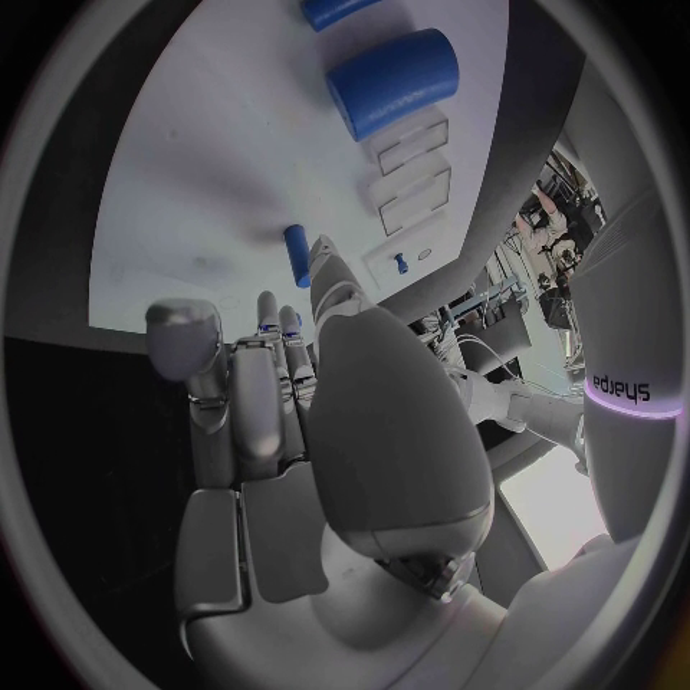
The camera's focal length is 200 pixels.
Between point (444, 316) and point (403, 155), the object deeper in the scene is point (444, 316).
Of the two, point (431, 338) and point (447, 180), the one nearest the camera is point (447, 180).
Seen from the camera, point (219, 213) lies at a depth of 10.1 cm.
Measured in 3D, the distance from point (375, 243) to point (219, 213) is 16.2 cm.
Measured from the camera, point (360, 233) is 18.5 cm away.
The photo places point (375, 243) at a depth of 20.7 cm.
